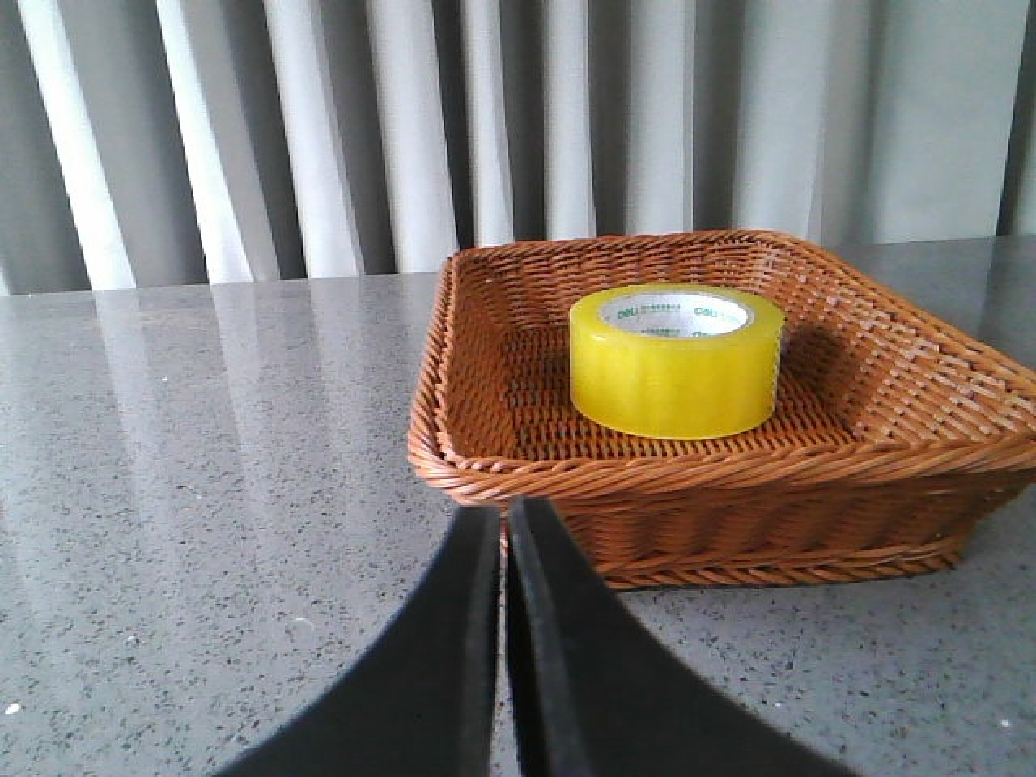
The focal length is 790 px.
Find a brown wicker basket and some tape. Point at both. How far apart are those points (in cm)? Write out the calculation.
Brown wicker basket: pixel (782, 517), depth ≈ 28.7 cm
Tape: pixel (670, 360), depth ≈ 38.0 cm
Offset in the image plane ≈ 6.0 cm
Depth offset = 38.0 − 28.7 = 9.3 cm
Total distance = √(offset in the image plane² + depth offset²) = √(6.0² + 9.3²) = 11.1 cm
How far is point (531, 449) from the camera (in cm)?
40.5
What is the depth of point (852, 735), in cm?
24.4
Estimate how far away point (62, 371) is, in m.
0.571
